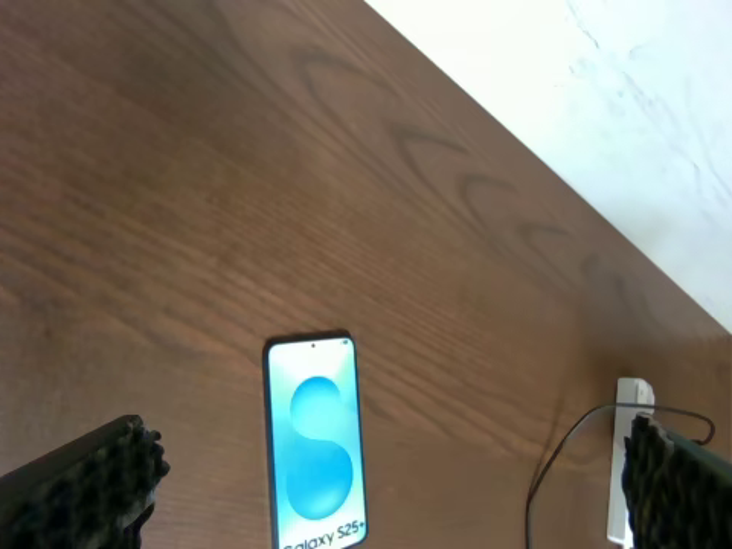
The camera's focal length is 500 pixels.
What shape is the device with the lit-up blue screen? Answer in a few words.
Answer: A rounded rectangle
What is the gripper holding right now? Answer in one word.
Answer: Nothing
Does the point at <331, 75> lie farther from the camera than the point at <113, 86>? (Y/N)
Answer: Y
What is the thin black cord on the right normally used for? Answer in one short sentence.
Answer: It is normally used to carry power or signals between devices.
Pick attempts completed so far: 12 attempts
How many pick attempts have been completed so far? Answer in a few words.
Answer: 12 attempts
Kindly provide the distance between the phone at <313, 443> and the point at <139, 87>.
Answer: 26.8 cm
